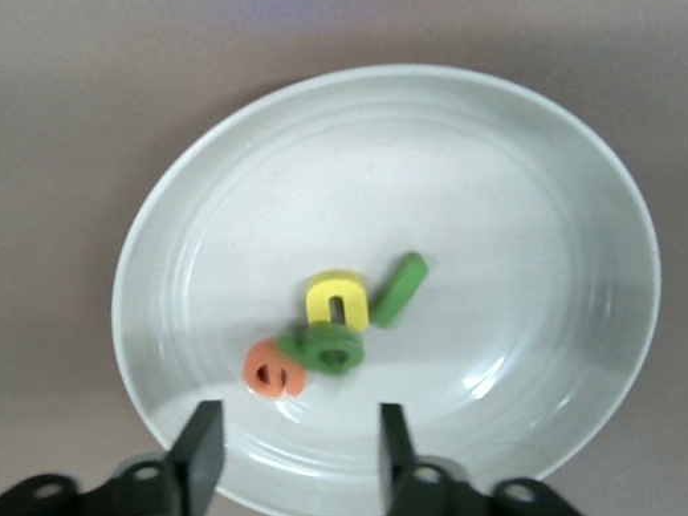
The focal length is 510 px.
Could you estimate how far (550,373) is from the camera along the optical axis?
22.1 cm

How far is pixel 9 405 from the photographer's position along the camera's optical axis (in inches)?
8.77

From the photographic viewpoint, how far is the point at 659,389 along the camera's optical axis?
24.1 cm

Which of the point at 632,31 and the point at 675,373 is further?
the point at 675,373

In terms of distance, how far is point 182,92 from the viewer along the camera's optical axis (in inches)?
6.71

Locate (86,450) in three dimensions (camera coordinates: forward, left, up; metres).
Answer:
(0.237, 0.119, -0.089)

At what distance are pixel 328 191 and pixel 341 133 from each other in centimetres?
2.3

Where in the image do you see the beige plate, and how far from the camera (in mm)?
(533, 258), 199 mm

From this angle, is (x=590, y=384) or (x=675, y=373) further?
(x=675, y=373)

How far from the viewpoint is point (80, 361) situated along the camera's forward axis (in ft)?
0.706

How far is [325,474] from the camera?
23.9 centimetres

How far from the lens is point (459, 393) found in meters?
0.230

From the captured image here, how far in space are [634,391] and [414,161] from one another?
0.160 m

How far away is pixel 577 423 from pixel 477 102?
5.75 inches

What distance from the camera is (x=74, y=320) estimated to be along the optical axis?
20.6 centimetres

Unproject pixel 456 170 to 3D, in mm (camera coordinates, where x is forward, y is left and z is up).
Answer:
(181, -40, 31)

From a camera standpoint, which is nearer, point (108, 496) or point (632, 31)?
point (108, 496)

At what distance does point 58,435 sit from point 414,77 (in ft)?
0.713
